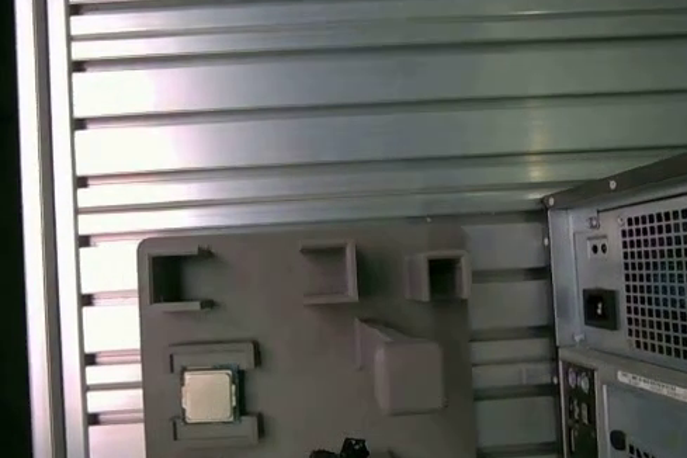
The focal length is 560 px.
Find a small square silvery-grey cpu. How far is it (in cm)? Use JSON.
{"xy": [208, 389], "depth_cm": 35.5}
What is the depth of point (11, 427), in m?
1.219
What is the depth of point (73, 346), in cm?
37.5
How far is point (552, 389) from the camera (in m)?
0.382
